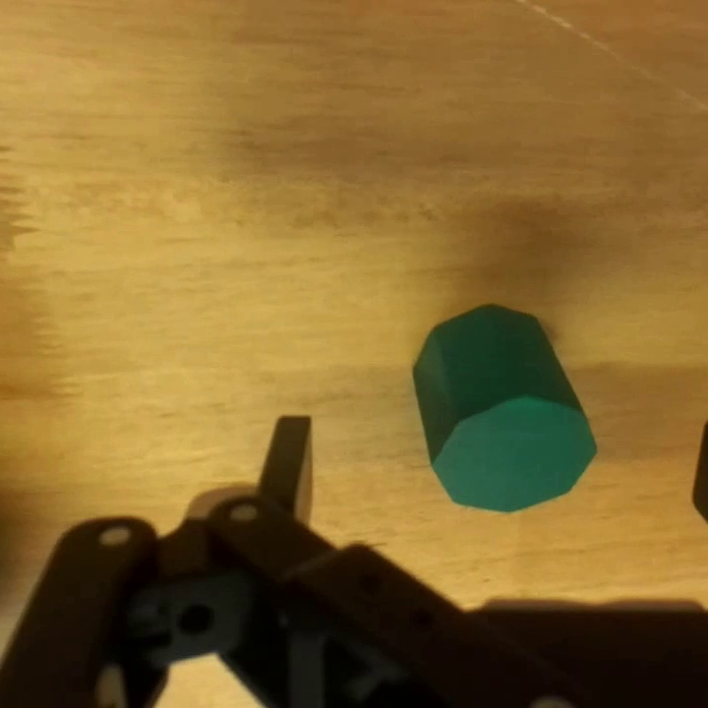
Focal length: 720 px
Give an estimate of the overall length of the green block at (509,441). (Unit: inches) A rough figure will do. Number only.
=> 2
